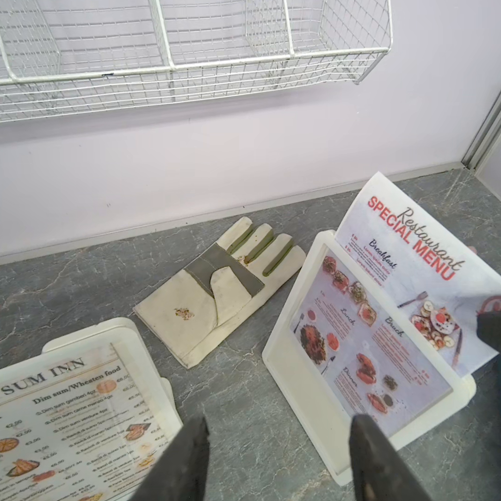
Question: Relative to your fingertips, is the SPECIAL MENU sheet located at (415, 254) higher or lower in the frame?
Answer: Higher

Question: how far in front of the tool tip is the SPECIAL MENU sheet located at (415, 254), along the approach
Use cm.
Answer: ~12.2 cm

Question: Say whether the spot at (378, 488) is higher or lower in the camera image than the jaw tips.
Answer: Lower

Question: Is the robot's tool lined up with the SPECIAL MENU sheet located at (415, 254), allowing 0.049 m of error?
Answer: No

